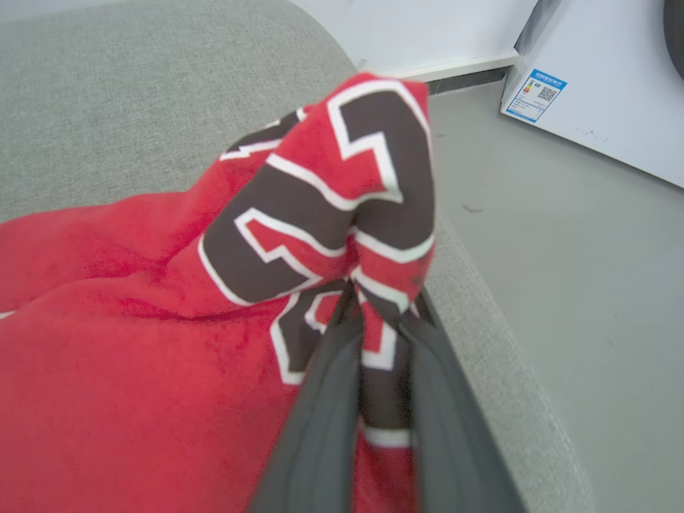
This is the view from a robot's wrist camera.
Q: Is the distance from the camera to pixel (230, 55) greater than the distance to pixel (118, 117)?
A: yes
Q: Is the distance from the camera to pixel (402, 40) greater than the distance to pixel (83, 168)?
A: yes
Q: Is the distance from the camera to pixel (236, 127) greater than the distance to pixel (268, 48)?
A: no
Q: How distant is pixel (285, 23) from pixel (402, 40) in m? Leave out the unit.
A: 0.405
